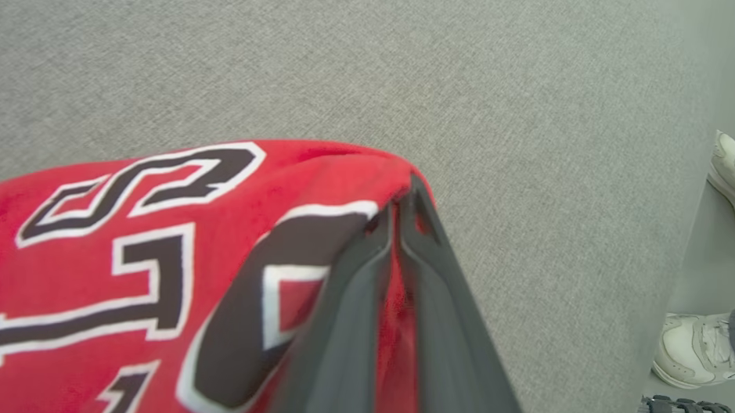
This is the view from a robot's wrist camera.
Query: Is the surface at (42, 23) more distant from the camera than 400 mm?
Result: no
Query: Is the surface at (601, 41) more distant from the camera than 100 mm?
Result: yes
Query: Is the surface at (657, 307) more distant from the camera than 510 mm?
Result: no
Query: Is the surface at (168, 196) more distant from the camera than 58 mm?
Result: yes
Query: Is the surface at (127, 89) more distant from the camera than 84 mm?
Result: yes
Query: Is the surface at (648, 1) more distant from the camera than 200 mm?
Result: yes
